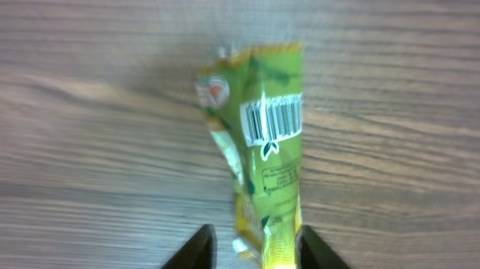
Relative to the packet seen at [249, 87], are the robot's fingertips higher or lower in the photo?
lower
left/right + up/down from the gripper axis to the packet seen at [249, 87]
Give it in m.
0.002 m to the left, 0.048 m up
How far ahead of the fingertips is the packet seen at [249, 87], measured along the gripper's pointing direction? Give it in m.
0.031 m
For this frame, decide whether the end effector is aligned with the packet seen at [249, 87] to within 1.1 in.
no
